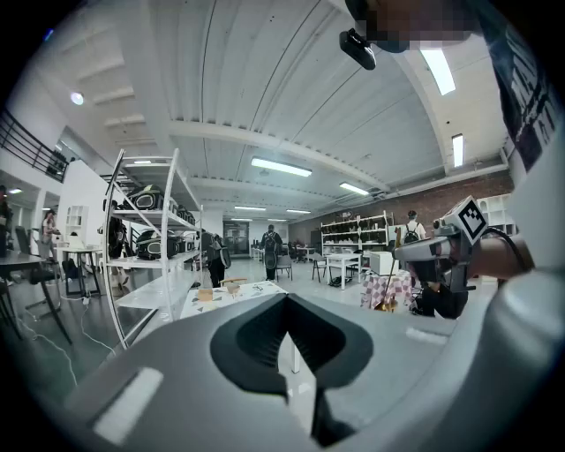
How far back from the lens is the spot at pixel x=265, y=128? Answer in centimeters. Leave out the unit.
175.6
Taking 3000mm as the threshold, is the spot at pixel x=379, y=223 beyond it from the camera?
yes
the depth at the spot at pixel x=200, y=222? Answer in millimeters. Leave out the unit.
2541
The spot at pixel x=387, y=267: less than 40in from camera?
no
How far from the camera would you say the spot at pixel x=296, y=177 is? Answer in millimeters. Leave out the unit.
3418
